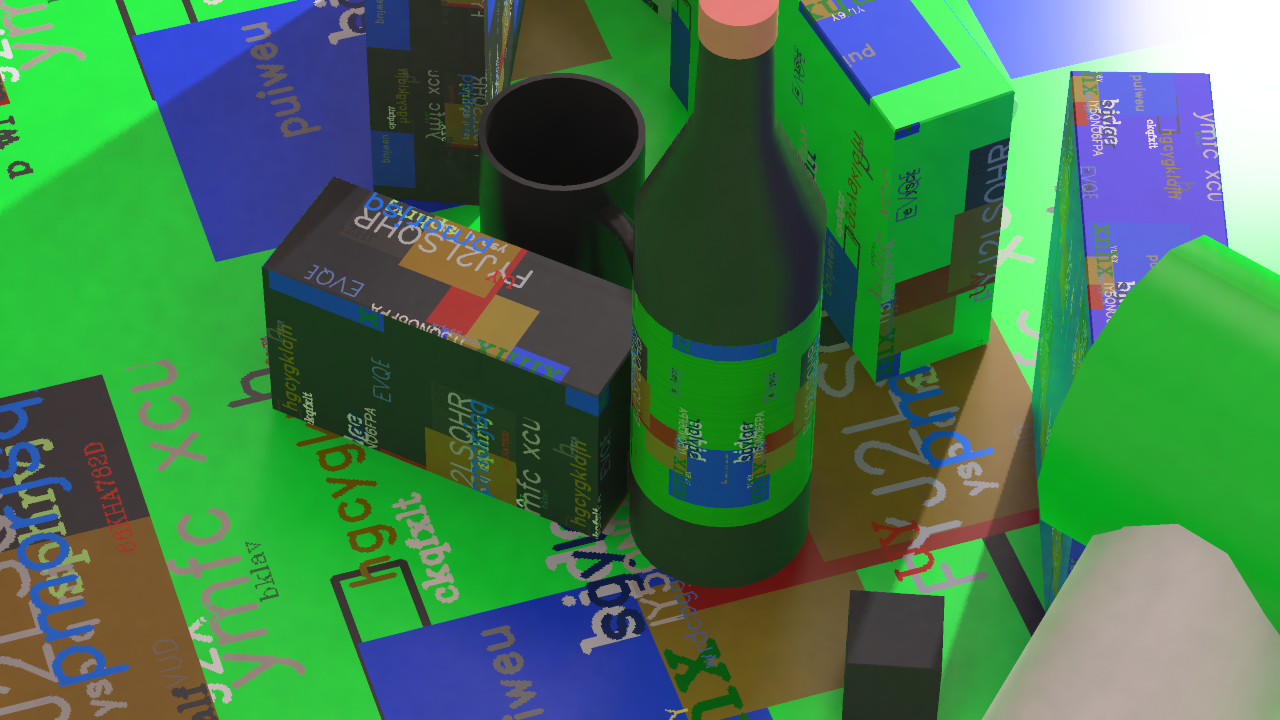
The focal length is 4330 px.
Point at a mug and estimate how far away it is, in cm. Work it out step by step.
Location: (563, 152)
Edge pixels: (549, 258), (570, 73)
Size in the image = √((570 − 549)² + (258 − 73)²) = 186 px
Physical size ≈ 8.3 cm
Depth = focal length × physical size / size in the image = 4330 × 8.3 / 186 = 193.2 cm
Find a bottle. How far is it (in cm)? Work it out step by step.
Location: (726, 322)
Edge pixels: (632, 290), (821, 296)
Size in the image = √((821 − 632)² + (296 − 290)²) = 189 px
Physical size ≈ 7.5 cm
Depth = focal length × physical size / size in the image = 4330 × 7.5 / 189 = 171.8 cm
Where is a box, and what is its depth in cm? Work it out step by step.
Location: (454, 354)
Edge pixels: (262, 273), (630, 421)
Size in the image = √((630 − 262)² + (421 − 273)²) = 397 px
Physical size ≈ 16.6 cm
Depth = focal length × physical size / size in the image = 4330 × 16.6 / 397 = 181.1 cm
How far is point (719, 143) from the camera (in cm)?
165.0
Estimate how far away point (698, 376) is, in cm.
171.6
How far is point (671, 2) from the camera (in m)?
2.030
